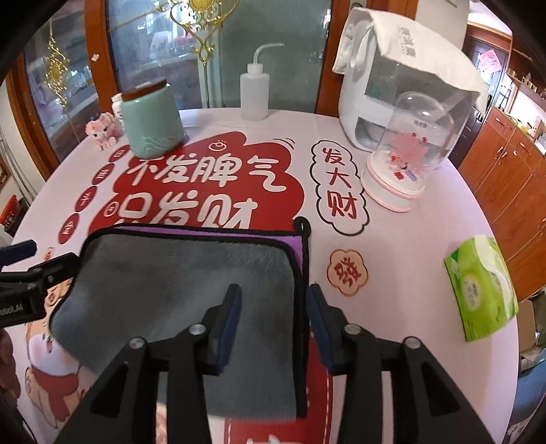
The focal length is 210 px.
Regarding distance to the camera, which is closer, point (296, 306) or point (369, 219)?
point (296, 306)

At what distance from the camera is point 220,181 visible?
0.292m

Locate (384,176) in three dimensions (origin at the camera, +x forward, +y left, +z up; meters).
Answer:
(0.258, -0.156, 0.083)

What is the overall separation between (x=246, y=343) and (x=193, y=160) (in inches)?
11.62

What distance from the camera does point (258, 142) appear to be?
357 millimetres

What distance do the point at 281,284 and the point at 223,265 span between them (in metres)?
0.062

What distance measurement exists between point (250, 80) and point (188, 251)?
14.01 inches

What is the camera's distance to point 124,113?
244mm

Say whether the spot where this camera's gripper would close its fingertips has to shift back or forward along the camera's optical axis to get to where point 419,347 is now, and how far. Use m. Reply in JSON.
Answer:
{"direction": "back", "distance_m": 0.070}

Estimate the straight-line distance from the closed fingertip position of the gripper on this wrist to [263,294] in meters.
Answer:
0.067

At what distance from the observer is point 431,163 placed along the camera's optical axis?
230 mm

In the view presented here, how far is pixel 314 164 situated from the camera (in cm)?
32.7

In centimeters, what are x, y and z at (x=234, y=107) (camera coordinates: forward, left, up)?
(50.0, 11.1, 35.7)

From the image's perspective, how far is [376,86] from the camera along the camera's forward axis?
252mm

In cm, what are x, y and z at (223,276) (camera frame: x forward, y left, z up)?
(20.0, 5.0, -4.2)

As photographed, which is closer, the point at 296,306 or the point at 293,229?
the point at 296,306

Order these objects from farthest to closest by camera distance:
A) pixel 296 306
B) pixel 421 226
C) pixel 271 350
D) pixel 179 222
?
pixel 421 226
pixel 179 222
pixel 296 306
pixel 271 350

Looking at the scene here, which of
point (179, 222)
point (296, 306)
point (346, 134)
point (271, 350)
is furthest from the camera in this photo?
point (346, 134)

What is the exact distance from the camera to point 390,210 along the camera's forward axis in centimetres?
27.8

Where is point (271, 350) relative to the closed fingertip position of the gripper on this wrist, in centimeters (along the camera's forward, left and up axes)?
(3.0, 0.3, -6.3)

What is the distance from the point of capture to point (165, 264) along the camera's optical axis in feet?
0.671

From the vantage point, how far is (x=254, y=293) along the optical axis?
0.192 metres

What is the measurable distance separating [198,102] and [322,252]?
1.811ft

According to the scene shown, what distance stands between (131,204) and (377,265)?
1.153 ft

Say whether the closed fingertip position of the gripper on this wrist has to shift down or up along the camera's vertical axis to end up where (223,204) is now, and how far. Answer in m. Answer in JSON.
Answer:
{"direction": "up", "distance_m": 0.076}

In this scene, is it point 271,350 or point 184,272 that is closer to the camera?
point 271,350

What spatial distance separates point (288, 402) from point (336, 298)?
116 millimetres
